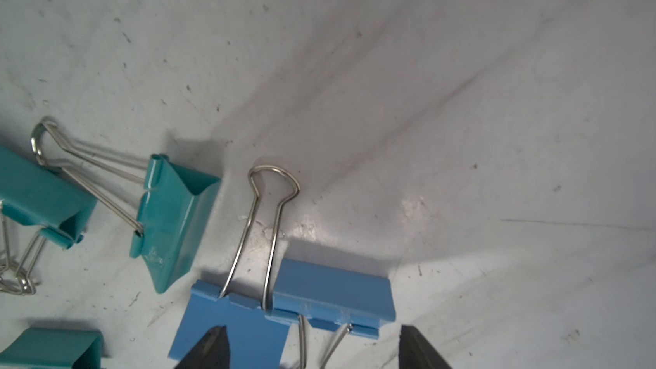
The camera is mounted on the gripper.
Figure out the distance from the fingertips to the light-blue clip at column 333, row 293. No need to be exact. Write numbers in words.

Two centimetres

